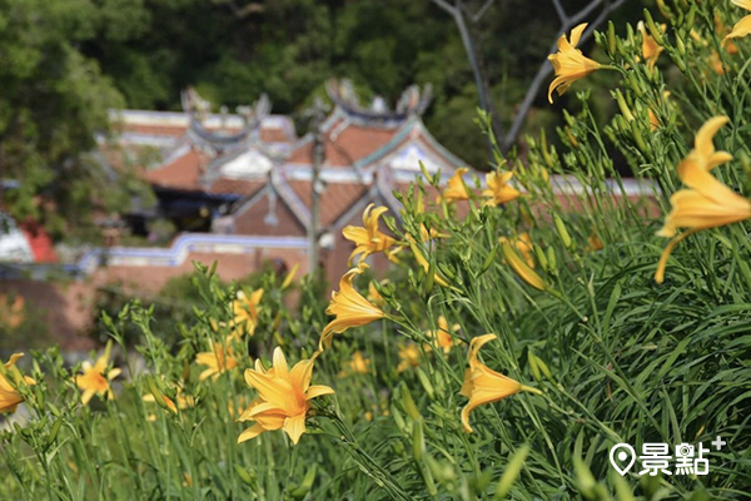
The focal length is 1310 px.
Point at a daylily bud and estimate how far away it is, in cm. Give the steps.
Location: (522, 268)
Edges: (501, 243), (543, 289)
Apparent size = sqrt((543 - 501)^2 + (289 - 243)^2) = 62 px
True size ≈ 6.0 cm
Distance from the camera = focal length * true size / apparent size = 1310 * 6.0 / 62 = 126.8 cm
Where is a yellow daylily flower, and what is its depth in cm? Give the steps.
Location: (701, 194)
Edges: (661, 282), (726, 118)
Apparent size = sqrt((726 - 661)^2 + (282 - 118)^2) = 176 px
True size ≈ 14.0 cm
Distance from the camera = focal length * true size / apparent size = 1310 * 14.0 / 176 = 104.2 cm
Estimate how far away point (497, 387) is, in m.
1.206
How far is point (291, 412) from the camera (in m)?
1.280
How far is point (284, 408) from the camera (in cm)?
127.8
